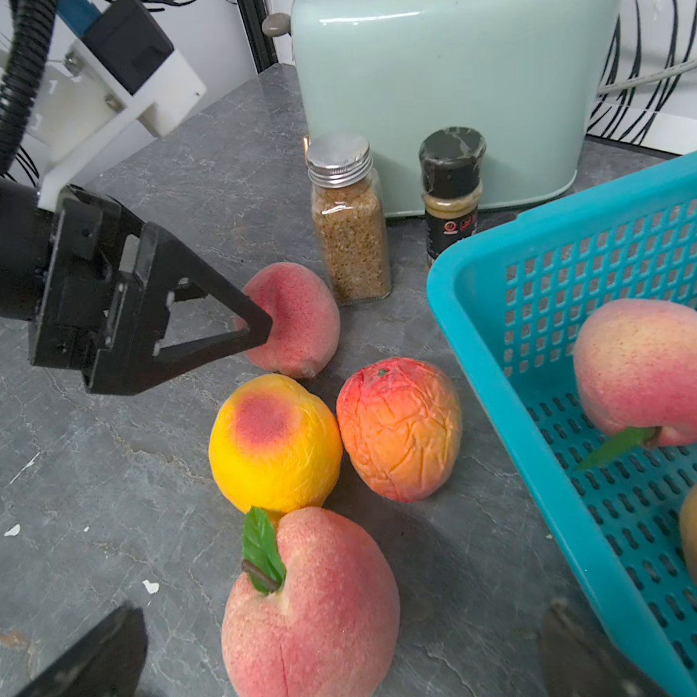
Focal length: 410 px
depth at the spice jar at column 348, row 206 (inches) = 11
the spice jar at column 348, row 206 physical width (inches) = 2
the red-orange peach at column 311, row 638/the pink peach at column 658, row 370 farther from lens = pink peach
